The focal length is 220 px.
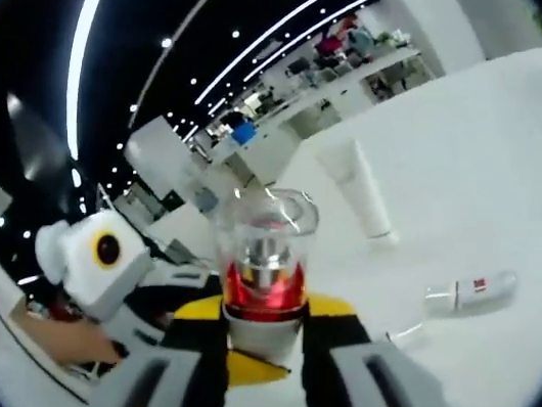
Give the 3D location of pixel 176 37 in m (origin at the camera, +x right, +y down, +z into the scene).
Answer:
(-1.280, -2.290, 2.068)

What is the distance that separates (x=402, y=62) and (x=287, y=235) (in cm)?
334.9

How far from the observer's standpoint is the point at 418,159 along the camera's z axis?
1.284 feet

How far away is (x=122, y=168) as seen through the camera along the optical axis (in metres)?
4.40

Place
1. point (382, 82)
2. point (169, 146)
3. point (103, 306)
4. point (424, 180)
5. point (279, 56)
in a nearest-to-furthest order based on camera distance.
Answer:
point (103, 306)
point (424, 180)
point (382, 82)
point (169, 146)
point (279, 56)

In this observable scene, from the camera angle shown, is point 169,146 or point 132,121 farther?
point 169,146

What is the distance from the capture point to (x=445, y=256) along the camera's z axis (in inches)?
8.32

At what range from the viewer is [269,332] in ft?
0.27

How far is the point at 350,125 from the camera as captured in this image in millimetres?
844

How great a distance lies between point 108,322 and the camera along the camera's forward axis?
10.1 centimetres

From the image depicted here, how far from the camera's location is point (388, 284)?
0.25 metres

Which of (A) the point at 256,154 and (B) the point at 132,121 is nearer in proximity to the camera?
(A) the point at 256,154

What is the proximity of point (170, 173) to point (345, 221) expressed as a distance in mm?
4405

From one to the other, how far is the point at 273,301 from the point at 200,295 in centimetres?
9.0

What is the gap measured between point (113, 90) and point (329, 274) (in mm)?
3707

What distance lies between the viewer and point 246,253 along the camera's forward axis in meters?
0.08

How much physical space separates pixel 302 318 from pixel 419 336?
0.20 m

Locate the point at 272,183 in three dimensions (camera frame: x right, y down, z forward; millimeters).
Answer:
(23, -297, 3180)

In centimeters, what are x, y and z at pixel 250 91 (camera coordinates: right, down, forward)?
(-53.9, -296.1, 510.4)

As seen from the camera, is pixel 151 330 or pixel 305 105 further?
pixel 305 105

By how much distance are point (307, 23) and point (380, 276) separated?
6.30 meters

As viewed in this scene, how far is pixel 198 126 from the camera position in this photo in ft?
16.73

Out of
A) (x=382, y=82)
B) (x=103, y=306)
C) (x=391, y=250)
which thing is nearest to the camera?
(x=103, y=306)
